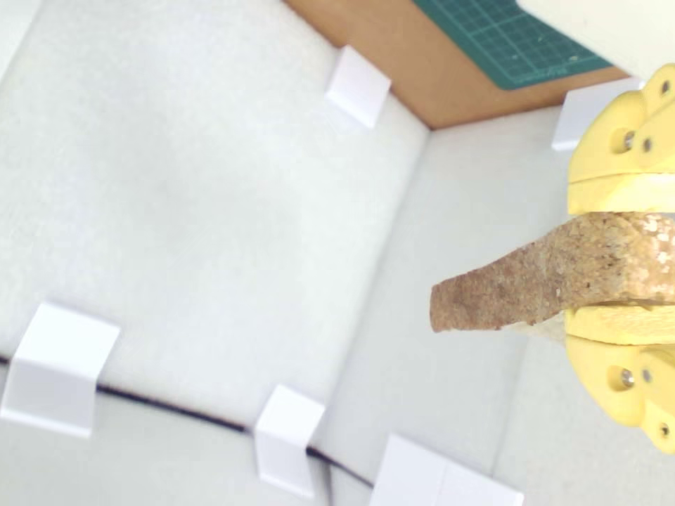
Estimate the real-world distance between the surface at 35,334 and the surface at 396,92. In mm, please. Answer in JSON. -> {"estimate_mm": 489}
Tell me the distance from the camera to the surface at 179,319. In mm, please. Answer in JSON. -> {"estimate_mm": 513}
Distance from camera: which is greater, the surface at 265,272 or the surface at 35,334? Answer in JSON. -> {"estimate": "surface at 265,272"}
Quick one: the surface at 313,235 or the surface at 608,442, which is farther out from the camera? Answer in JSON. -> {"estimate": "surface at 313,235"}
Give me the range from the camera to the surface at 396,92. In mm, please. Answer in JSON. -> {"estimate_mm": 666}
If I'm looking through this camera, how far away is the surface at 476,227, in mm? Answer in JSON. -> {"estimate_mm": 587}
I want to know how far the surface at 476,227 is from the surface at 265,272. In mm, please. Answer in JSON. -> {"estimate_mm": 234}
